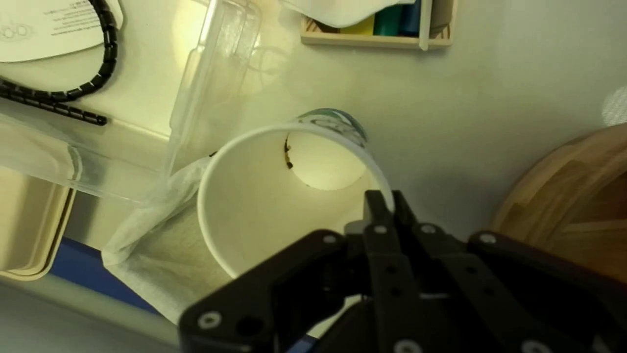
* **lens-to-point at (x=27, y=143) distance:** 32.9 cm
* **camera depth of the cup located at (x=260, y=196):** 20.6 cm
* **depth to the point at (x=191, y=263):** 39.3 cm
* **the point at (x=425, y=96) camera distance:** 38.1 cm
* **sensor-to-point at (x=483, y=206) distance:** 41.9 cm
